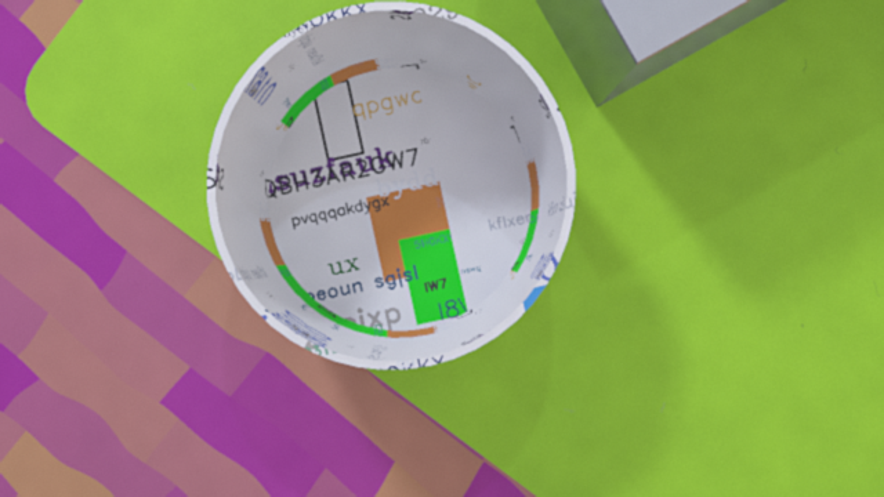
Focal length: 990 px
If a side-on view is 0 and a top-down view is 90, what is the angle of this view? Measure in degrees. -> 89 deg
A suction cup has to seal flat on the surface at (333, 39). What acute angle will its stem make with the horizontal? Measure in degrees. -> 3 deg
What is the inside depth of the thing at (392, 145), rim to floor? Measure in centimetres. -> 5.5 centimeters
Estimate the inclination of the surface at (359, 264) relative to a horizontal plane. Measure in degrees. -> 0 deg
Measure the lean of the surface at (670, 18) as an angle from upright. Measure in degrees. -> 90 deg
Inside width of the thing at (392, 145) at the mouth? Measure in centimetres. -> 10.0 centimeters
